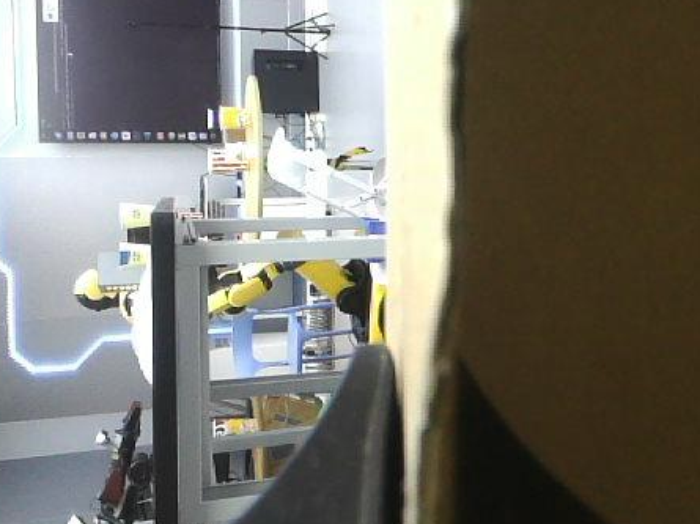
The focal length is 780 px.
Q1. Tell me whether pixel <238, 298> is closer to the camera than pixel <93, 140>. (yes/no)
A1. Yes

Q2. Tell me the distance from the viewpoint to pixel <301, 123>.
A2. 20.4 feet

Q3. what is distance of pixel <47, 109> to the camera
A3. 18.9 feet

